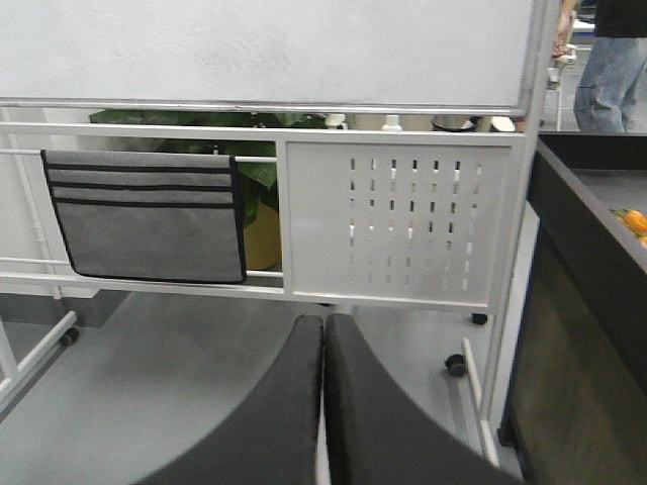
Looking at this photo, what's the depth of point x=534, y=69, in centimetres?
Approximately 83.5 centimeters.
How far away does point x=329, y=140 sit from the point where this was shot, in centimetres?
93.1 centimeters from the camera.
I wonder if point x=464, y=394 is further away from the camera than point x=280, y=107.
yes
For this image, determine the depth of point x=469, y=94. Report lengths in centimetres.
Around 87.5 centimeters.
How far into the scene is point x=324, y=141, counting from the camera, in centimetres?
The camera is 93.6 centimeters from point x=324, y=141.
